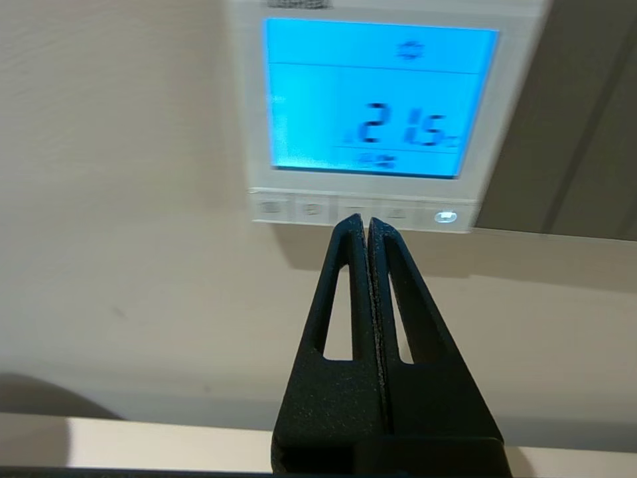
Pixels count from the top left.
<question>Estimate how far from the lens the dark switches @ (398, 214) is.
(A) 164 mm
(B) 266 mm</question>
<answer>(A) 164 mm</answer>
<question>Estimate the real-world distance between the panel @ (370, 99) and the spot at pixel (628, 202).
(A) 266 mm
(B) 104 mm
(C) 166 mm</question>
<answer>(B) 104 mm</answer>
<question>What depth would a depth sensor at the camera report for the spot at pixel (213, 89)?
(A) 317 mm
(B) 155 mm</question>
<answer>(B) 155 mm</answer>
